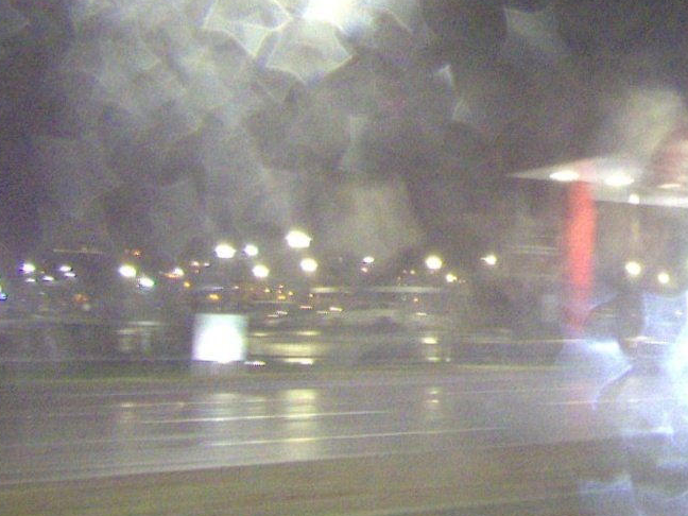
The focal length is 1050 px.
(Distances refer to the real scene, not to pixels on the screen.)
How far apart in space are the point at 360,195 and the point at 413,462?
79.7 feet

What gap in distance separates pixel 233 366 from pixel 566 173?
96.7 feet

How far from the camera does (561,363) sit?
921 inches

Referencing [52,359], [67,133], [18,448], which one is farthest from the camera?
[52,359]

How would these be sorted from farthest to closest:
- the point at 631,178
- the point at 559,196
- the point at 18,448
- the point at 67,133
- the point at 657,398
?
the point at 559,196 → the point at 631,178 → the point at 67,133 → the point at 657,398 → the point at 18,448

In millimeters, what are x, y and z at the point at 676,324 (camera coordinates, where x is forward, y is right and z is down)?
(34558, 11397, 2172)

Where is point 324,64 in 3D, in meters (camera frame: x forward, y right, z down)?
(24.09, -0.35, -4.18)

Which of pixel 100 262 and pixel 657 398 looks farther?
pixel 100 262

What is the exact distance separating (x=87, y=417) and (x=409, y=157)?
12506 mm

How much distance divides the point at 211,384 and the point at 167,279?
7114 millimetres

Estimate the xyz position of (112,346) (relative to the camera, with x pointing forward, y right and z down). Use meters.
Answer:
(27.90, -5.71, 2.17)

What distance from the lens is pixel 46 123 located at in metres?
21.0

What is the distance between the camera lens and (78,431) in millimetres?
11649

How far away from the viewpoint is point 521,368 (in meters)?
22.9

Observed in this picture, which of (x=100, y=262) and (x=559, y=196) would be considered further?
(x=559, y=196)

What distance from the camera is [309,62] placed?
2352cm

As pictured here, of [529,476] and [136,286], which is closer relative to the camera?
[529,476]

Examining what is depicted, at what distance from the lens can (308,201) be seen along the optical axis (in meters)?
25.4

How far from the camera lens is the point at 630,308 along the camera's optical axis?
3403 centimetres

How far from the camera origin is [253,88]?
23949mm

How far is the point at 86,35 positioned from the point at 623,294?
65.3 ft

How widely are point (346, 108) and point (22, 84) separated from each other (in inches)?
239

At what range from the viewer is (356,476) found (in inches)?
277
